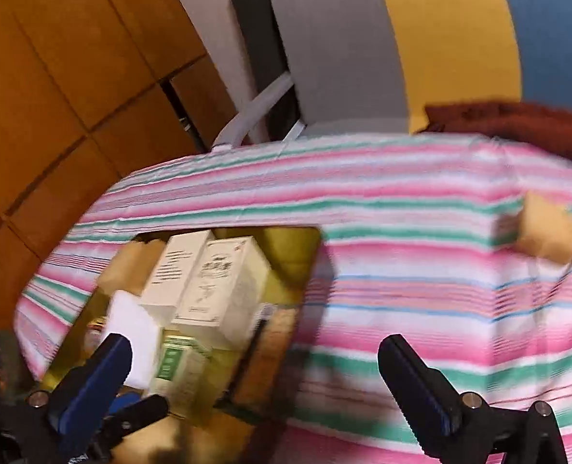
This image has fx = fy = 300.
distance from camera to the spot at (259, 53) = 97 cm
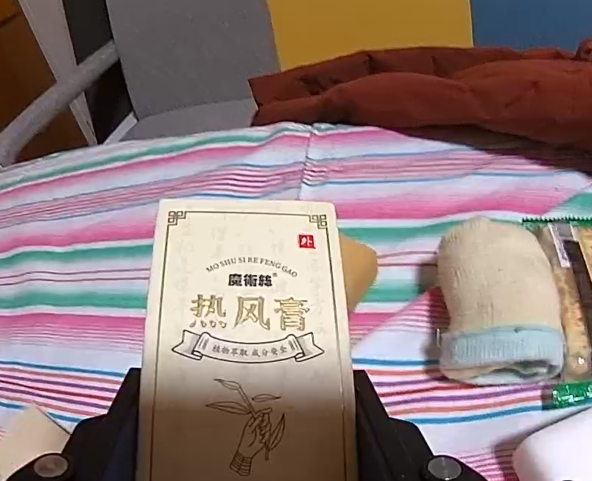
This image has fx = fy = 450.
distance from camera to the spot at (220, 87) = 89 cm
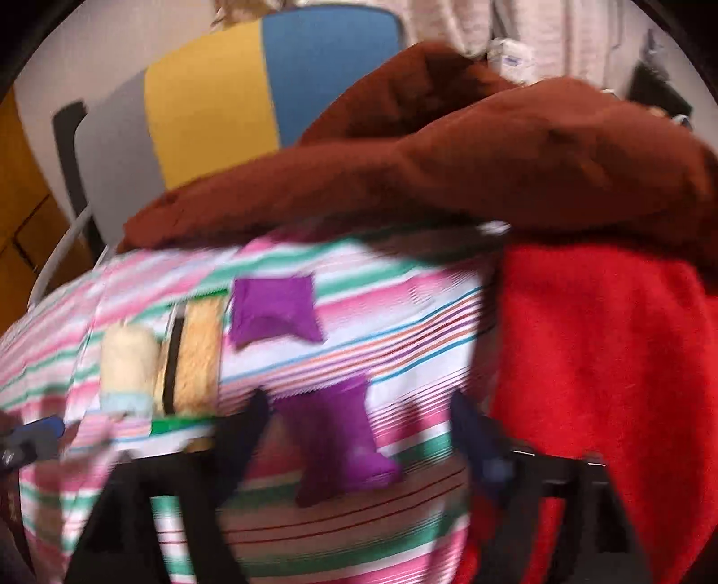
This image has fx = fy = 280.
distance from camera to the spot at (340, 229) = 24 cm
